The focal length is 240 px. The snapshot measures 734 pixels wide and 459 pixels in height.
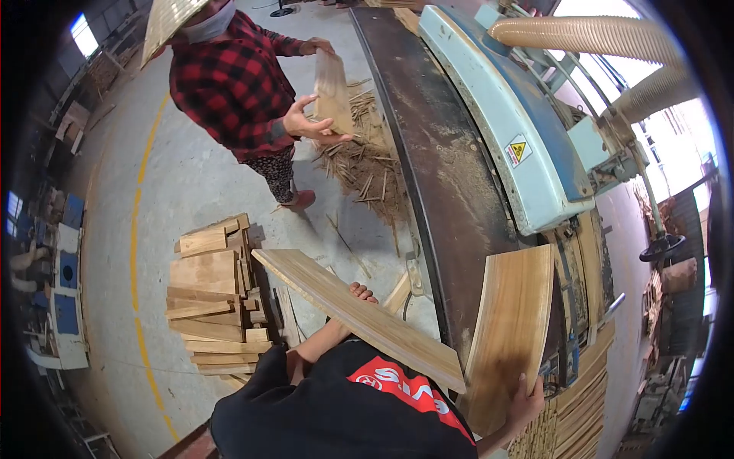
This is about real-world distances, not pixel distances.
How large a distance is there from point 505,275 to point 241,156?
961 mm

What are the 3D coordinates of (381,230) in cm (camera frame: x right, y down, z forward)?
(10.4, -2.6, 154.7)

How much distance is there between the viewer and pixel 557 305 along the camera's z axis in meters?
0.582

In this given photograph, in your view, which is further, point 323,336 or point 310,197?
point 310,197

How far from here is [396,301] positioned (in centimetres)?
138.2

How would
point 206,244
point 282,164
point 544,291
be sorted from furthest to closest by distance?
point 206,244, point 282,164, point 544,291

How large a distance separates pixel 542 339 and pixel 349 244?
1.272m

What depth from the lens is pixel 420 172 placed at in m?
0.684

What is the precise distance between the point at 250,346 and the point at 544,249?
4.089ft

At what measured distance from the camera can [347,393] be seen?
21.8cm

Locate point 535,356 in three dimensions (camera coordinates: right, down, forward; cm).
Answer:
(36.7, 26.5, 35.7)

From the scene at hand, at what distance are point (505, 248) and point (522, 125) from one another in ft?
1.238

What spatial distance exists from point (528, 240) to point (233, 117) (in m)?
0.988

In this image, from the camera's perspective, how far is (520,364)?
0.385 meters

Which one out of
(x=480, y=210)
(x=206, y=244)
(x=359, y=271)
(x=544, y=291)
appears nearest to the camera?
(x=544, y=291)

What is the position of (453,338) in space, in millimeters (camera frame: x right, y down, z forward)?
(240, 284, 567)

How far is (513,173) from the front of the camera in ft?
1.943

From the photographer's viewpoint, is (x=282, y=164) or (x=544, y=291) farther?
(x=282, y=164)

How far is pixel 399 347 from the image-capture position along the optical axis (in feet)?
1.329

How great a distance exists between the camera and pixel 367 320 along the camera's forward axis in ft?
1.468

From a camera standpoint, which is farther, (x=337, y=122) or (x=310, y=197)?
(x=310, y=197)

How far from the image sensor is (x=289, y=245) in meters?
1.481

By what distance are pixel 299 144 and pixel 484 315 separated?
1.644 metres
